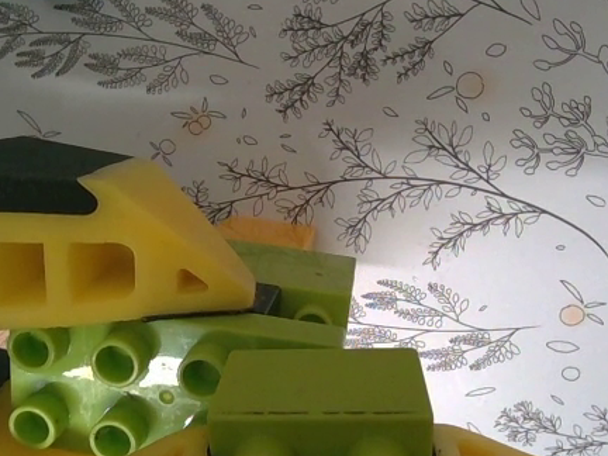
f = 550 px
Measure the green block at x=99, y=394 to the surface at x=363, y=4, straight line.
~0.15 metres.
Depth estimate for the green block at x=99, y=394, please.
~0.10 metres.
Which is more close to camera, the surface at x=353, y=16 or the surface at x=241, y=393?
The surface at x=241, y=393.
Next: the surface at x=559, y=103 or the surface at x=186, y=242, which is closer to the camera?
The surface at x=186, y=242.
